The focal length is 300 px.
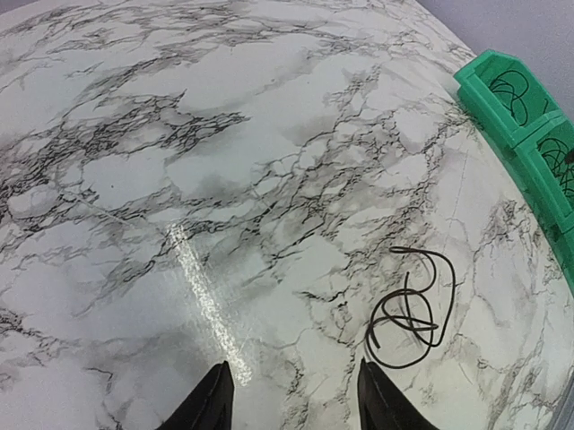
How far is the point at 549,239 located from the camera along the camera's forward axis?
0.935 ft

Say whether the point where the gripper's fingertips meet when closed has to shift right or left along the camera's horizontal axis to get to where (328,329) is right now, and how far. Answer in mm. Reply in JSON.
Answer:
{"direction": "right", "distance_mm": 20}

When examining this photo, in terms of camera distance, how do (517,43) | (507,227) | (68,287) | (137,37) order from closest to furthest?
(68,287)
(137,37)
(507,227)
(517,43)

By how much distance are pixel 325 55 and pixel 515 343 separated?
340 mm

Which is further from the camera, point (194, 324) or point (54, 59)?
point (54, 59)

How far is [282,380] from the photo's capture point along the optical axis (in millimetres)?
148

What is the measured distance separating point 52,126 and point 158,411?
0.20 m

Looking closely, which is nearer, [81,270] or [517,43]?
[81,270]

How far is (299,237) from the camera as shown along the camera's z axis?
0.616 feet

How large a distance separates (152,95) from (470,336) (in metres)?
0.31

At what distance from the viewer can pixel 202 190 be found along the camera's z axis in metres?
0.18

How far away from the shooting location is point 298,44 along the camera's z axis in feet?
0.93

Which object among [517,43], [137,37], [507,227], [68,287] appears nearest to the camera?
[68,287]

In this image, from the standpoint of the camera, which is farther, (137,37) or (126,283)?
(137,37)

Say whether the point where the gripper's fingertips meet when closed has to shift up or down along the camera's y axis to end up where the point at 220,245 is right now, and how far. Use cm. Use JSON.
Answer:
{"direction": "up", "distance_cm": 3.9}

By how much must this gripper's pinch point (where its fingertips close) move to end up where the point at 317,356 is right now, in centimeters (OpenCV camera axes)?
(1.3, 2.3, 6.6)

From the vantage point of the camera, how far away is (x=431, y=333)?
0.18 metres

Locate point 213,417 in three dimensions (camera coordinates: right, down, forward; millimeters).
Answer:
(-22, 54, 70)

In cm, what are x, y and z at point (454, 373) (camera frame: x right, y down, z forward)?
(11.5, 10.8, 17.6)

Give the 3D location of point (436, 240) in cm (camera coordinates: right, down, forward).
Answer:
(11.3, 1.5, 22.1)

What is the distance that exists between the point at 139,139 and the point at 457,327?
26.5 centimetres

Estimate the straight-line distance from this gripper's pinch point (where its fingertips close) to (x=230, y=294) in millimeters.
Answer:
78

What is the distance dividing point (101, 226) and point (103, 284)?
1.38 inches

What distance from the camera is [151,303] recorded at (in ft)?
0.48

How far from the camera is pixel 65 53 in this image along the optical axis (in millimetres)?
198

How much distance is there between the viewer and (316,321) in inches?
6.61

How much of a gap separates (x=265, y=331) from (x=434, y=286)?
127mm
